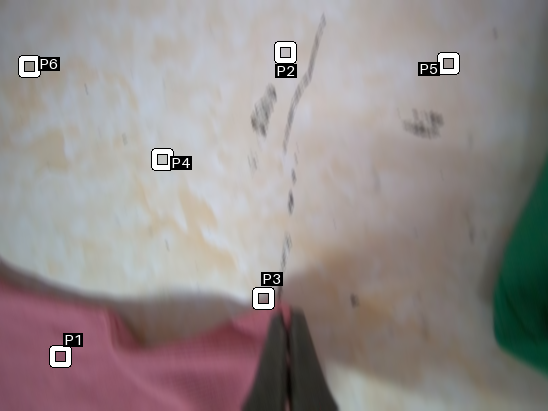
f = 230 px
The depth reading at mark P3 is 0.115 meters.
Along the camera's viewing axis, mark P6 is 0.165 meters out.
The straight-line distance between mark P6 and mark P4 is 0.125 meters.
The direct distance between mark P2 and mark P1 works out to 0.205 meters.
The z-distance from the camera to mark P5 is 0.097 meters.
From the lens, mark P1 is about 0.143 meters away.
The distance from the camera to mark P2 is 0.117 meters.
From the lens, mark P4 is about 0.134 meters away.
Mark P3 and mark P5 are 0.132 meters apart.
